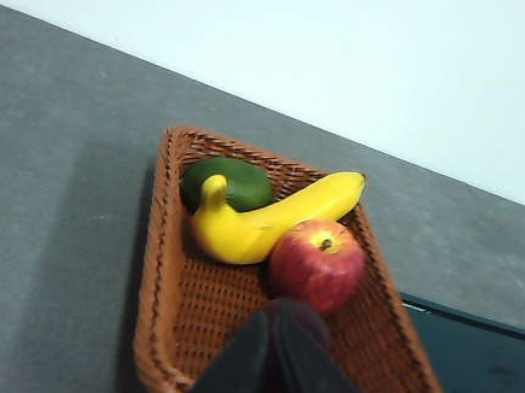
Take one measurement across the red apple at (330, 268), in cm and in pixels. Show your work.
Actual size ≈ 7.0 cm
Endpoints: (274, 246), (361, 281)
Size in pixels = √((361 − 274)² + (281 − 246)²) = 94 px
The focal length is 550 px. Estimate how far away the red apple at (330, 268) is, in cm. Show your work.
Distance from the camera = focal length × actual size ÷ size in pixels = 550 × 7.0 ÷ 94 = 41.0 cm
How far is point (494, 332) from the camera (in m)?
0.558
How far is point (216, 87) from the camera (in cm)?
75.4
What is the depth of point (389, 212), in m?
0.681
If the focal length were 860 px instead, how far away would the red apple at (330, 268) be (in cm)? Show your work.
Distance from the camera = focal length × actual size ÷ size in pixels = 860 × 7.0 ÷ 94 = 64.0 cm
